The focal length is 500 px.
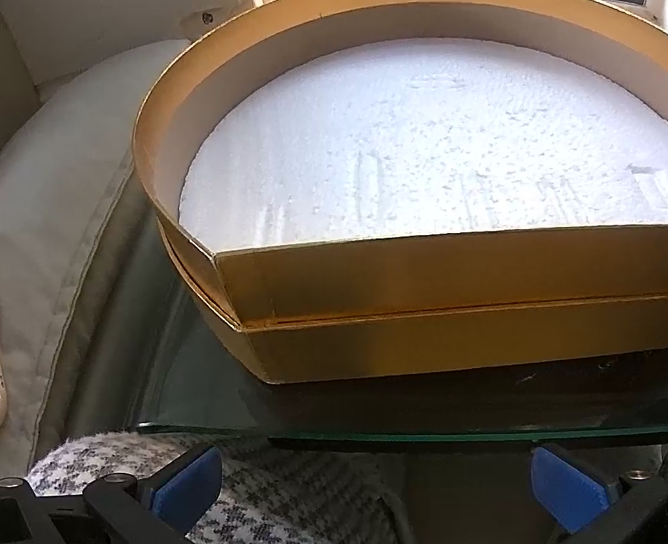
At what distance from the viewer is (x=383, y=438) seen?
0.218m

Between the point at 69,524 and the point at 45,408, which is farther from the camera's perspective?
the point at 45,408

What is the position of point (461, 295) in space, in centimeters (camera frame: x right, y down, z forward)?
(4.7, 0.9, 18.5)

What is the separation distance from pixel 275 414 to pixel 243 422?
0.055 ft

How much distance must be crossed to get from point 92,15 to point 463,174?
51.0 centimetres

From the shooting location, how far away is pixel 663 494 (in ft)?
0.244

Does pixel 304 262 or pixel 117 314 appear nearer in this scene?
pixel 304 262

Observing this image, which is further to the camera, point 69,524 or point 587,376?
point 587,376

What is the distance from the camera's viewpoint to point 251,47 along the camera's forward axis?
1.172ft

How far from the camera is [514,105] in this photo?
1.076 ft

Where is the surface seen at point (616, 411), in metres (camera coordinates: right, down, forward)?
(0.132, 0.063, 0.203)

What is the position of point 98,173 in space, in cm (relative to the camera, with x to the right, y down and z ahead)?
(-18.3, -7.9, 35.7)

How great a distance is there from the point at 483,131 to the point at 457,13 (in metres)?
0.147

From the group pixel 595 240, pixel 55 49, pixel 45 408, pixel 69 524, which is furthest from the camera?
pixel 55 49

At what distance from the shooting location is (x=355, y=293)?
18.4cm

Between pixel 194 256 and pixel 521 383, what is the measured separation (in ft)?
0.508

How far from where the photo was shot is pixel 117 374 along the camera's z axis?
0.329m

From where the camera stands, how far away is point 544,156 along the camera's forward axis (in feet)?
0.950

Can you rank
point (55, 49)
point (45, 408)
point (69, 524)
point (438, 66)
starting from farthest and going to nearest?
point (55, 49)
point (438, 66)
point (45, 408)
point (69, 524)

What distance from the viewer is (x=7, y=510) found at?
0.078m

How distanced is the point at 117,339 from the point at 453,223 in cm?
24.2

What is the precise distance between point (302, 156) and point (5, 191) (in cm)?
26.1

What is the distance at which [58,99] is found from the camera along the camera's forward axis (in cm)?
45.4
